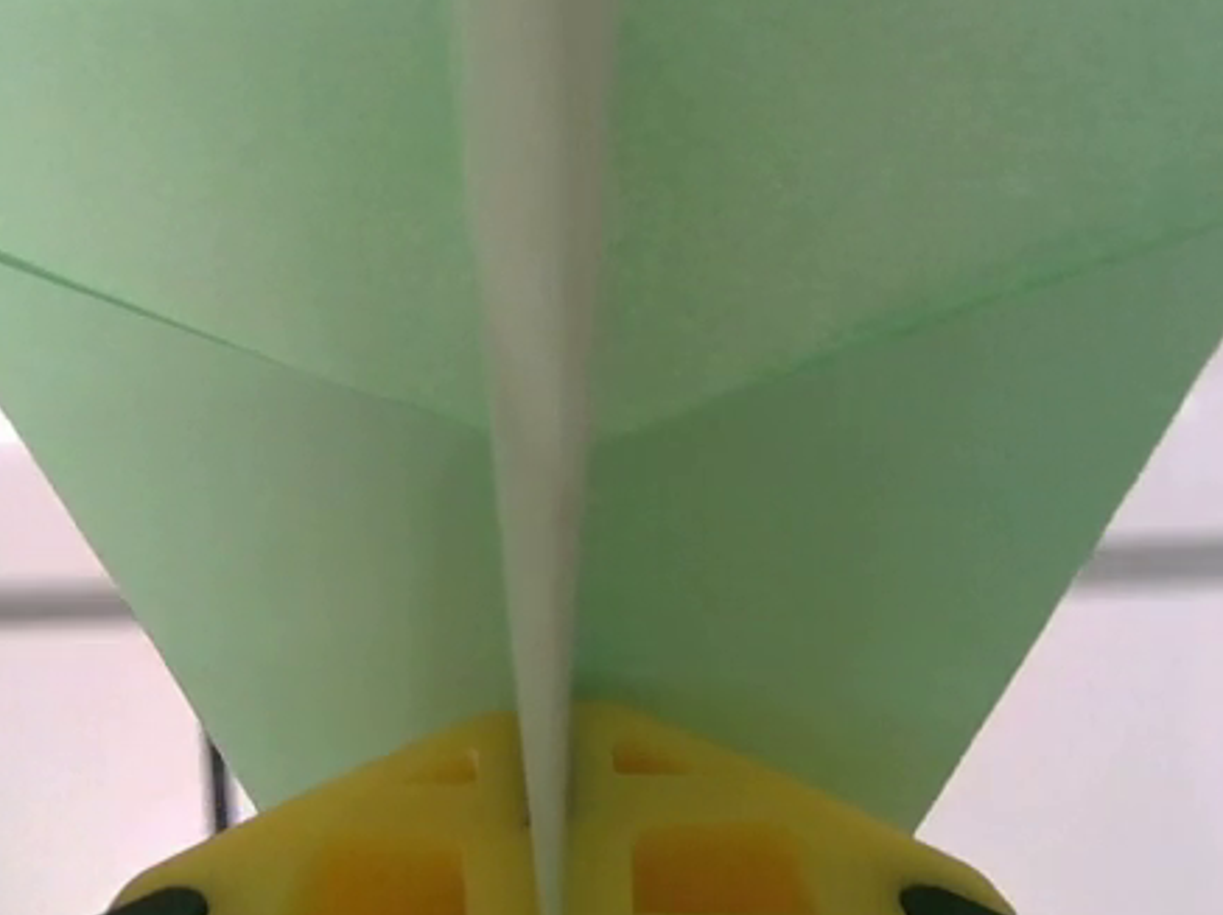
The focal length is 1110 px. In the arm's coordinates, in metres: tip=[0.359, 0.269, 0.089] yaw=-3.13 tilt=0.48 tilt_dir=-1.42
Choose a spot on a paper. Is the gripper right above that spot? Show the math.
Paper: at (370, 149)
Spot straight below the gripper: (579, 594)
Gap right in the picture ≈ -0.011 m
Gap up in the picture ≈ 0.050 m
Picture right, in the arm's axes = (cos(yaw), sin(yaw)) = (cos(-3.13), sin(-3.13)) = (-1.000, -0.012)
Picture up, in the arm's axes = (-sin(yaw), cos(yaw)) = (0.012, -1.000)
Move = gap right × picture right + gap up × picture up = -0.011 × (-1.000, -0.012) + 0.050 × (0.012, -1.000) = (0.012, -0.050) m
New position = tip + move = (0.359, 0.269) + (0.012, -0.050) = (0.371, 0.219) m
Length of the move = √(0.012² + (-0.050)²) = 0.051 m
Lined up (within 0.02 m)? 0.051 ≥ 0.02, so no
